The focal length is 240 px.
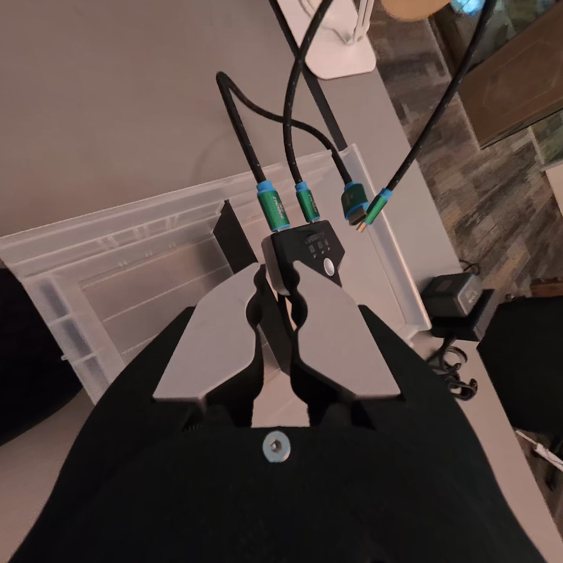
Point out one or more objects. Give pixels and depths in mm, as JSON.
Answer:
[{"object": "black switch", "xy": [306, 251], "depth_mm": 169}]

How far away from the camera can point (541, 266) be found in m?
2.39

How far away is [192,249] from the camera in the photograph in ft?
0.85

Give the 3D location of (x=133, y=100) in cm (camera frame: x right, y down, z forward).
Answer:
(-15.4, -18.9, 24.7)

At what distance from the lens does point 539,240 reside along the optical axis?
2.44m

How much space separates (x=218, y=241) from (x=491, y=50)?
10.267ft

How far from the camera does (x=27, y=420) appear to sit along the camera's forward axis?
178 millimetres

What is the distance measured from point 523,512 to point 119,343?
0.88m

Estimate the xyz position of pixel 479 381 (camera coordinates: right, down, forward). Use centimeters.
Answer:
(42.7, 21.7, 52.4)

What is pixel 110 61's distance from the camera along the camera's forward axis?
0.789 feet

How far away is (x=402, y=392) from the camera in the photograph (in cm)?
6.5

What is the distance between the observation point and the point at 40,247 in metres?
0.14

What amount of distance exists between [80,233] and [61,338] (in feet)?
0.27

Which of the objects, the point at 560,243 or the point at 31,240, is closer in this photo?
the point at 31,240

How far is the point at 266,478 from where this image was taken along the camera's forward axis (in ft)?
0.15

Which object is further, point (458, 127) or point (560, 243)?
point (560, 243)

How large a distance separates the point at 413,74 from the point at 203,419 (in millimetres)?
2525

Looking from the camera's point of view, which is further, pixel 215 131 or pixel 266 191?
pixel 215 131
